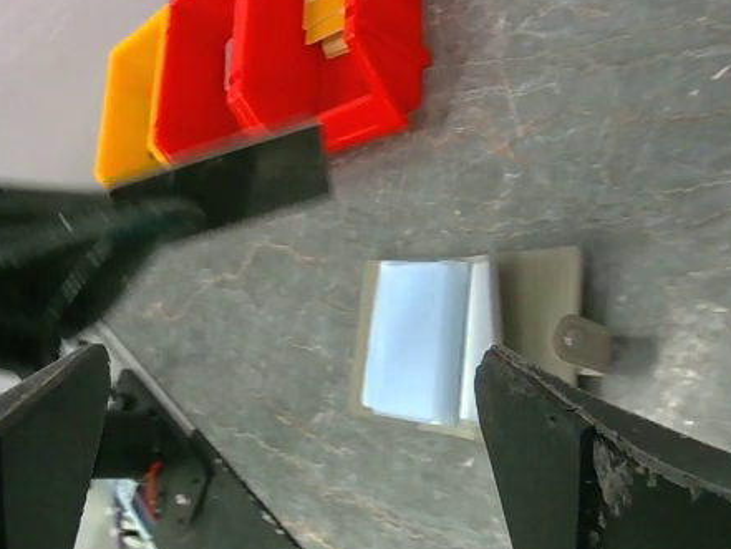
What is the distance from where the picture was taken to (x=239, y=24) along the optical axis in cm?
47.7

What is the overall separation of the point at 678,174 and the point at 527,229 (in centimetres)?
8.0

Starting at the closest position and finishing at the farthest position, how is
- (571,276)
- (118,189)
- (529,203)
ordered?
(118,189) → (571,276) → (529,203)

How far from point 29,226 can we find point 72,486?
5.80 inches

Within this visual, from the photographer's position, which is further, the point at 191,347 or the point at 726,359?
the point at 191,347

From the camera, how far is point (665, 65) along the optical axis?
13.26 inches

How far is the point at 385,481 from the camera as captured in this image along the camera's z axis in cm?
40.8

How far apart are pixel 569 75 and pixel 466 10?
0.099m

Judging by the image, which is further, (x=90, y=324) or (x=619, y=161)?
(x=619, y=161)

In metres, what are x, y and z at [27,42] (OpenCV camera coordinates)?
(-0.371, -0.255, 0.679)

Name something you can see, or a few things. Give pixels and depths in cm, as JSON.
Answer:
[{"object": "dark card", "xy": [251, 176], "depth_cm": 25.8}]

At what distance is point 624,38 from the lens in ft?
1.163

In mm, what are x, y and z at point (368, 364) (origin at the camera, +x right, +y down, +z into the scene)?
(1, 58, 421)

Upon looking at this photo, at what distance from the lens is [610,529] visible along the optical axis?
9.1cm

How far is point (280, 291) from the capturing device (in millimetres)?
514

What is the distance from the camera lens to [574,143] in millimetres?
362

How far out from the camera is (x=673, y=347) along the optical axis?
1.016 feet

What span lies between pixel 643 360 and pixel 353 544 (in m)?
0.216
